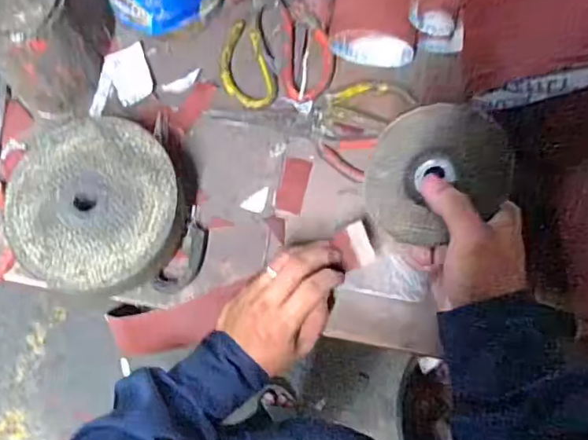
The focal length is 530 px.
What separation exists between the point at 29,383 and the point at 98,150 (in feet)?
3.63

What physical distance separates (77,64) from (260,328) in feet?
1.00

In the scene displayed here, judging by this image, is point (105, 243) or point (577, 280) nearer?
point (105, 243)

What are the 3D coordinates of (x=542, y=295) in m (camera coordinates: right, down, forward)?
(0.223, 0.073, 0.529)

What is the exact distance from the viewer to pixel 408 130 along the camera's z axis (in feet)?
1.31

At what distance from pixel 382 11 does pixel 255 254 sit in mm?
267

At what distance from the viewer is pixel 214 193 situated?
0.53 metres

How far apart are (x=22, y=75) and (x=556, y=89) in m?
0.47

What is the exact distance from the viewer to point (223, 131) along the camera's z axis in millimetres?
550

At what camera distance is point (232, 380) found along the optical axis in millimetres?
437

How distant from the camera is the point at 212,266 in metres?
0.51

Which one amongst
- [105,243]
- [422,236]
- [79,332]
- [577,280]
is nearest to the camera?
[422,236]

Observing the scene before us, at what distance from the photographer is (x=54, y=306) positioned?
1331 millimetres

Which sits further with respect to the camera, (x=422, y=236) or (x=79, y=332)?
(x=79, y=332)

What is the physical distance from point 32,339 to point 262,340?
3.724 feet

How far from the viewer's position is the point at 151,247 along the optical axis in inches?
17.74

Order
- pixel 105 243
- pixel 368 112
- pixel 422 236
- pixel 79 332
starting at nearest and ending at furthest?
pixel 422 236 < pixel 105 243 < pixel 368 112 < pixel 79 332

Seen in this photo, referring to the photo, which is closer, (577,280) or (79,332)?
(577,280)

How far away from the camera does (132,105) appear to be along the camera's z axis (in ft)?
1.81

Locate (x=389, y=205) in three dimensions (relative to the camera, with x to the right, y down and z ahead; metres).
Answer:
(0.066, -0.009, 0.411)

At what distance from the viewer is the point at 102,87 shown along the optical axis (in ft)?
1.81

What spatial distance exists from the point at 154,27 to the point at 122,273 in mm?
261

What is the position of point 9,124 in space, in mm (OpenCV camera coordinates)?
(-300, -102, 529)
